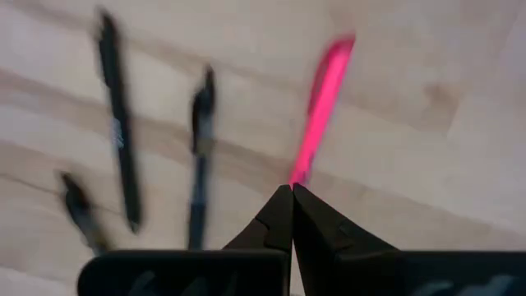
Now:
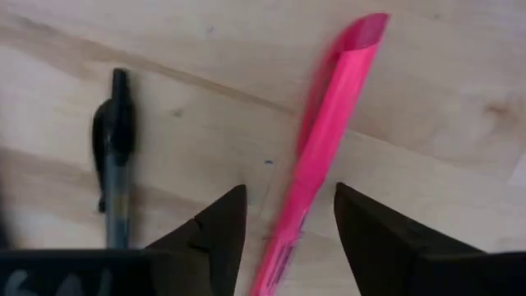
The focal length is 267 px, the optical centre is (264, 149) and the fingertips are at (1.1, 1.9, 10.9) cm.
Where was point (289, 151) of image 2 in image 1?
[303, 113]
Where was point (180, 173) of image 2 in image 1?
[240, 130]
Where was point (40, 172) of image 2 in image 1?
[158, 128]
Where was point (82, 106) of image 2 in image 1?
[185, 90]
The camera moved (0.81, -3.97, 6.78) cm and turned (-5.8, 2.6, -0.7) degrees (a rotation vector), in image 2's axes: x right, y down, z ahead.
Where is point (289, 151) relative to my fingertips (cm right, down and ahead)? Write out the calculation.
Same point in image 1: (303, 113)
Lens distortion: small
Without the rotation = (303, 113) rotated by (5.8, -2.6, 0.7) degrees = (292, 86)
Disparity in y = 86 - 151 = -65 px
Pixels from centre = 86 - 149 = -63 px
Depth = (focal length · move down - pixels from centre · move ahead) / disparity = (267 · (-3.97) - (-63) · 6.78) / (-65) = (-1059.99 - (-427.14)) / (-65) = -632.85 / (-65) = 9.7 cm
Right of the camera = (x - centre x) · depth / focal length = (289 - 264) · 9.7 / 267 = 0.9 cm
Down from the camera = (y - centre y) · depth / focal length = (151 - 149) · 9.7 / 267 = 0.1 cm
Offset = (right, down, depth) - fingertips = (0.9, 0.1, 9.7) - (1.1, 1.9, 10.9) = (-0.2, -1.8, -1.2) cm
If I closed now, would that point be between the fingertips? no
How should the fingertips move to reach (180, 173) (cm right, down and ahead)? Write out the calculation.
Same point in image 1: (240, 130)
Lens distortion: small
Without the rotation = (240, 130) rotated by (5.8, -2.6, 0.7) degrees = (228, 102)
Disparity in y = 102 - 173 = -71 px
Pixels from centre = 102 - 149 = -47 px
Depth = (focal length · move down - pixels from centre · move ahead) / disparity = (267 · (-3.97) - (-47) · 6.78) / (-71) = (-1059.99 - (-318.66)) / (-71) = -741.33 / (-71) = 10.4 cm
Right of the camera = (x - centre x) · depth / focal length = (180 - 264) · 10.4 / 267 = -3.3 cm
Down from the camera = (y - centre y) · depth / focal length = (173 - 149) · 10.4 / 267 = 0.9 cm
Offset = (right, down, depth) - fingertips = (-3.3, 0.9, 10.4) - (1.1, 1.9, 10.9) = (-4.4, -1.0, -0.5) cm
If I closed now, would that point be between the fingertips? maybe
